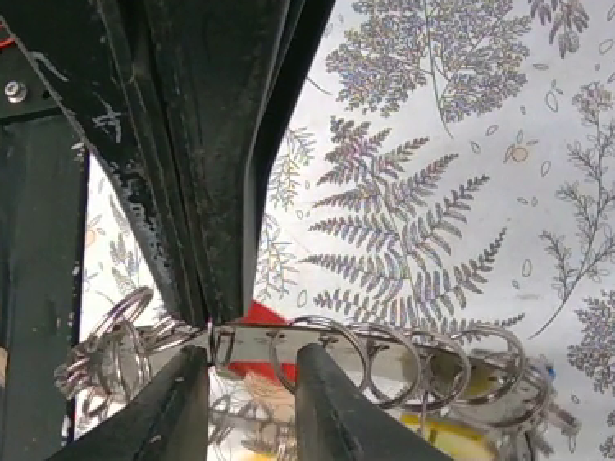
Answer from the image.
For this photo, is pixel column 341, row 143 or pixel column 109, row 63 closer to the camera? pixel column 109, row 63
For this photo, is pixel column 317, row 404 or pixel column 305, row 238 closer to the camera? pixel column 317, row 404
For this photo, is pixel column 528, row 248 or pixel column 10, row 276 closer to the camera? pixel column 528, row 248
